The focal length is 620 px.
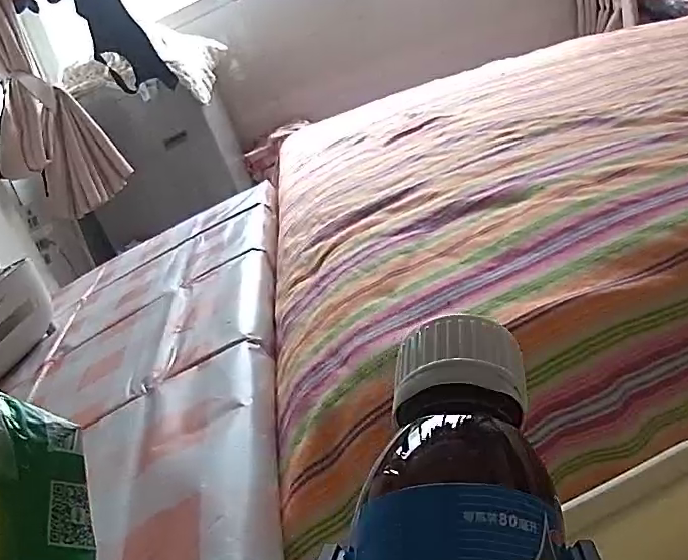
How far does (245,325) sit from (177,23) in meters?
2.436

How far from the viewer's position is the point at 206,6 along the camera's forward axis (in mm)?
2517

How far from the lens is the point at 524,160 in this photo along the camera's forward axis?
22.76 inches

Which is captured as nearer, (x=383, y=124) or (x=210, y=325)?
(x=210, y=325)

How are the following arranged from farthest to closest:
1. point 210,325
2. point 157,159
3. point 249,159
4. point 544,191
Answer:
point 249,159, point 157,159, point 210,325, point 544,191

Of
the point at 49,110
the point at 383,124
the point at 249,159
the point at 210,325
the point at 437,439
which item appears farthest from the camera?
the point at 249,159

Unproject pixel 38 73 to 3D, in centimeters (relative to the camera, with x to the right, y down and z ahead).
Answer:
(-95.0, -67.0, 166.6)

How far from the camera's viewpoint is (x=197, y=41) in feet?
7.615

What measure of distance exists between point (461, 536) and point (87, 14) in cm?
210.9

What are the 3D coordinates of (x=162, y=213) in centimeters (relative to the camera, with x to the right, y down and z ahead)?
(-68.3, -26.9, 225.9)

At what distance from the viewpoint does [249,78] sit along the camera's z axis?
2645 mm

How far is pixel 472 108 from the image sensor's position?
3.086 feet

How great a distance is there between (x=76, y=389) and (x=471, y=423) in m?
0.557

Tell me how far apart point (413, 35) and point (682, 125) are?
91.34 inches

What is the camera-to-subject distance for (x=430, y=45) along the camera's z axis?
2671 millimetres

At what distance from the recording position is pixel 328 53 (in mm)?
2649

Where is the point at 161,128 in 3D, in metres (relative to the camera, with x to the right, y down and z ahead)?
(-0.659, -0.557, 2.114)

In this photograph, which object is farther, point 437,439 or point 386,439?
point 386,439

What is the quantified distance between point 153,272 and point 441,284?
572 millimetres

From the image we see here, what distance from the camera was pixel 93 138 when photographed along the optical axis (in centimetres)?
180.4

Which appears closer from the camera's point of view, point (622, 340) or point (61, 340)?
point (622, 340)

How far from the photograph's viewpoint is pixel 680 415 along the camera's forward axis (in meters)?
0.330

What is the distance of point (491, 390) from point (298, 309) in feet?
1.300
